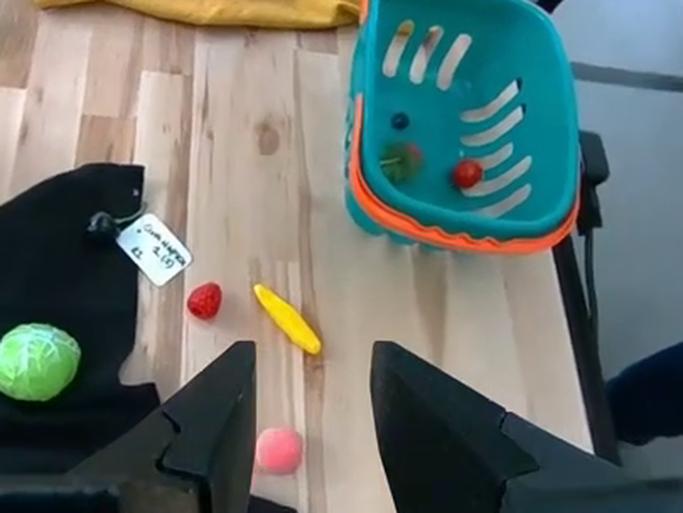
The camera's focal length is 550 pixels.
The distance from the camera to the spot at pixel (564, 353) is 469 millimeters.
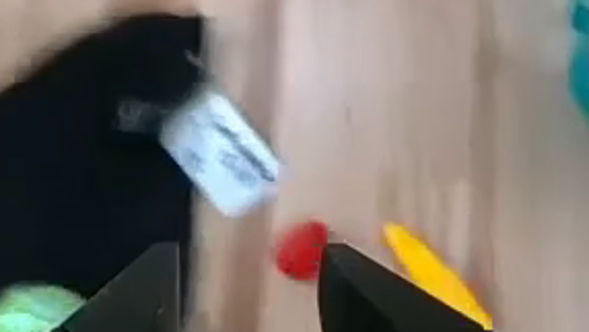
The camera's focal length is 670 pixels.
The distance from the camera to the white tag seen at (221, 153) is 307 millimeters.
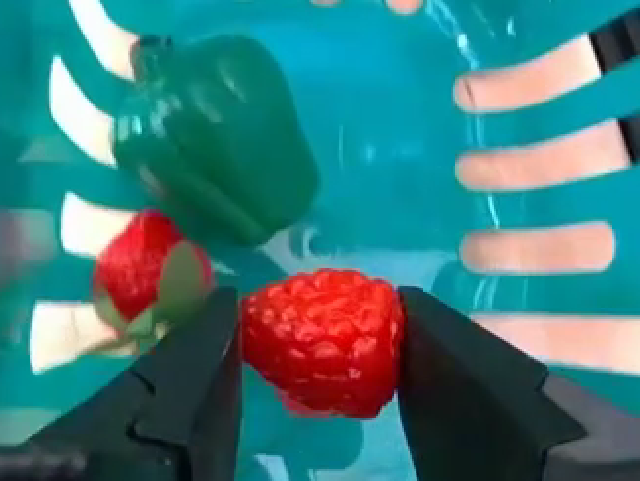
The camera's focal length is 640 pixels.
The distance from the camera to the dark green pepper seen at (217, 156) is 159 millimeters.
